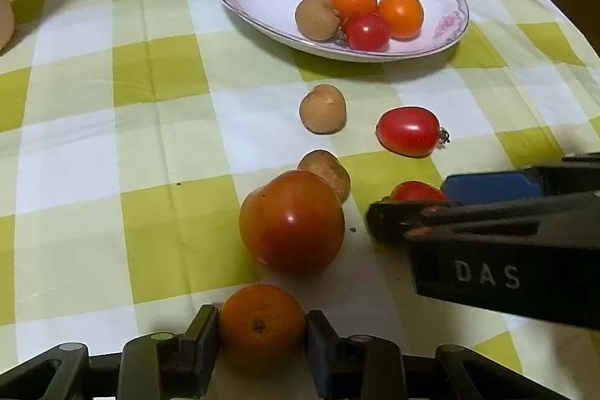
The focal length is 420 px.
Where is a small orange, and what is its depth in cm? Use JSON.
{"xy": [260, 321], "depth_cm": 14.0}
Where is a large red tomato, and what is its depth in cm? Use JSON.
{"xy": [292, 220], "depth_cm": 15.2}
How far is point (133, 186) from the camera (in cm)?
19.5
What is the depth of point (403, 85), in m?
0.244
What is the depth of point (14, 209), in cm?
18.2
